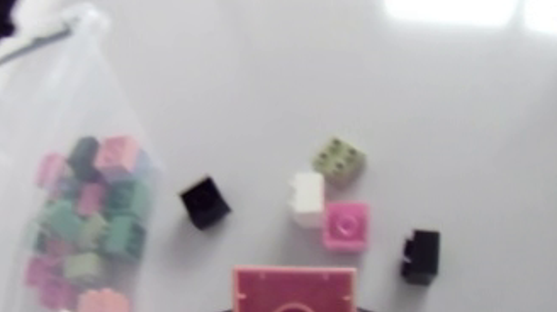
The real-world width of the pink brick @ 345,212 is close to 0.03m.
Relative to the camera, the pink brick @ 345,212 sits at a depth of 0.28m.
